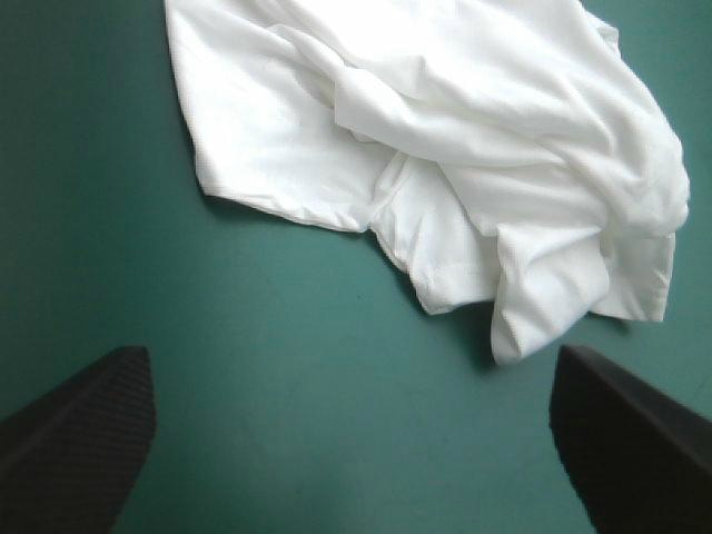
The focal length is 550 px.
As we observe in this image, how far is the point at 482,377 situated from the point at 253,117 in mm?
200

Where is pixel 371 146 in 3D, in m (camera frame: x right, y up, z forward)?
(0.012, 0.058, 0.343)

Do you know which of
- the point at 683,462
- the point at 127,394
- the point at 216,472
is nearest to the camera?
the point at 683,462

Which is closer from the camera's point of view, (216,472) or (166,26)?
(216,472)

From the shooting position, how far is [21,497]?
0.07 meters

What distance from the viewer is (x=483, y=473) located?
0.28m

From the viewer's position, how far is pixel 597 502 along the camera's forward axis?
3.99 inches

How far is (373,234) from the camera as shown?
32.2cm

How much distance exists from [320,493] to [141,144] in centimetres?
21.1

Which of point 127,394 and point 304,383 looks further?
point 304,383

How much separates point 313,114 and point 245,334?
0.14 meters

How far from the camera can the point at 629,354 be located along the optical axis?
32.1cm

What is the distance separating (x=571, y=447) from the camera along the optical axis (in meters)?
0.11

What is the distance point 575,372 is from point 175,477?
20.3 cm

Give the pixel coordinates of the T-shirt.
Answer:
[445,134]

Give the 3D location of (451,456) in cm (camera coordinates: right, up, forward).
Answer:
(5.0, -10.9, 27.8)

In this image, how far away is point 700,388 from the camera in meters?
0.32

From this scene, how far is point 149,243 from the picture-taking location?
0.29 m
